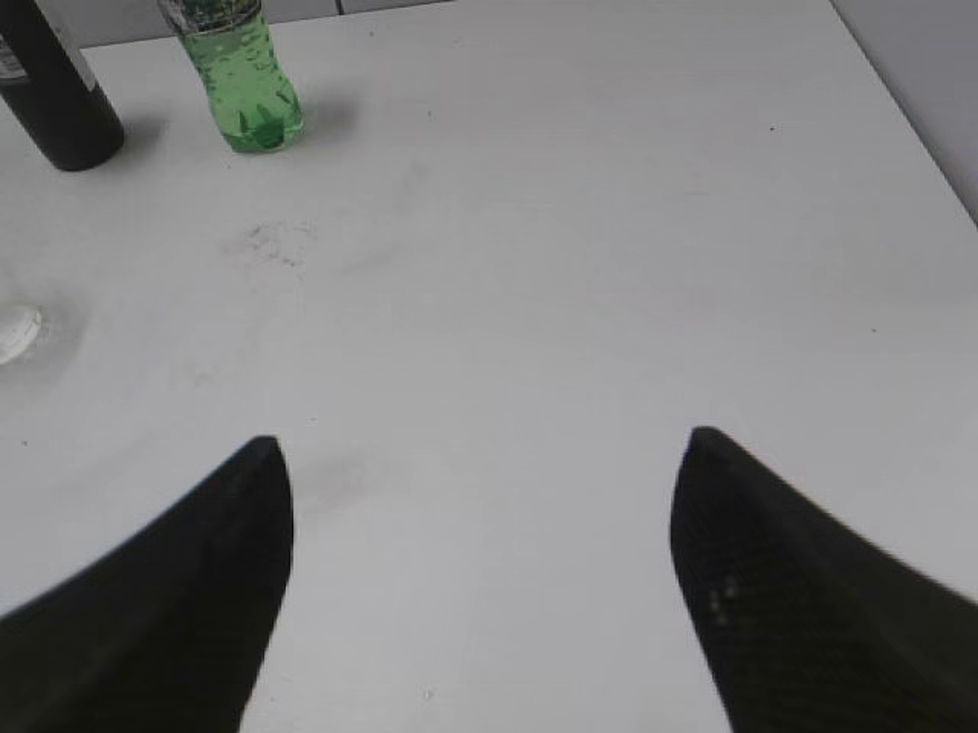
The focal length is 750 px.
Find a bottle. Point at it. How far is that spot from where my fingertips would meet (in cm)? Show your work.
Where the fingertips would meet: pixel (485, 495), depth ≈ 12.1 cm
Bottle: pixel (49, 87), depth ≈ 50.2 cm
Ahead = object depth − fingertip depth = 50.2 − 12.1 = 38.1 cm
Right of the fingertips ≈ -29.3 cm
Down from the fingertips ≈ -19.2 cm
Straight-line distance = √(ahead² + right² + down²) = √(38.1² + (-29.3)² + (-19.2)²) = 51.8 cm
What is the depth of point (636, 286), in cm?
43.3
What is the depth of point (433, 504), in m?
0.362
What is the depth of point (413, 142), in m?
0.534
